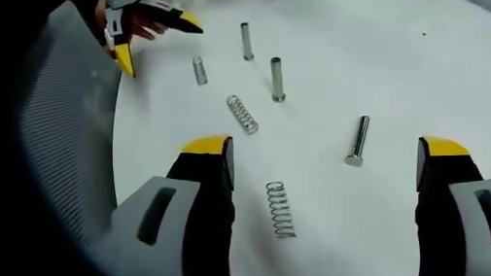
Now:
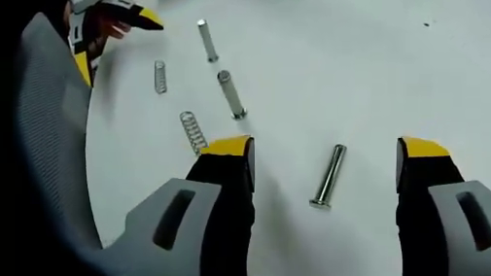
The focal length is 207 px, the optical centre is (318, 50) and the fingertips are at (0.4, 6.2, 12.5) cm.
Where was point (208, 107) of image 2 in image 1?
[250, 94]
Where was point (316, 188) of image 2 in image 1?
[349, 146]
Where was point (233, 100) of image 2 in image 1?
[280, 82]
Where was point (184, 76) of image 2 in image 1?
[222, 71]
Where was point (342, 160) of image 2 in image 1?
[368, 127]
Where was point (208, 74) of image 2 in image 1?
[246, 69]
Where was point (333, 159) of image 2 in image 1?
[361, 125]
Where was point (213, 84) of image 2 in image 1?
[252, 76]
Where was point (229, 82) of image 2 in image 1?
[279, 66]
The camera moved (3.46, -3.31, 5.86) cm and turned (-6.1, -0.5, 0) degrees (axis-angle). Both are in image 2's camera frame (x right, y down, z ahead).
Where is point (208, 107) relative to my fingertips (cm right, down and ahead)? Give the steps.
Match in image 1: (250, 94)
Lens distortion: too large to triangulate
Depth ≈ 19.2 cm
Right of the camera ≈ -11.7 cm
Down from the camera ≈ 6.1 cm
Offset = (right, down, depth) - fingertips = (-11.7, 6.1, 19.2) - (0.4, 6.2, 12.5) = (-12.1, -0.1, 6.7) cm
If I closed now, would that point be between the fingertips? no
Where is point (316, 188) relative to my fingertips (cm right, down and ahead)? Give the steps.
Match in image 1: (349, 146)
Lens distortion: too large to triangulate
Depth ≈ 14.0 cm
Right of the camera ≈ -0.2 cm
Down from the camera ≈ 11.1 cm
Offset = (right, down, depth) - fingertips = (-0.2, 11.1, 14.0) - (0.4, 6.2, 12.5) = (-0.6, 4.9, 1.5) cm
If I closed now, would that point be between the fingertips? no
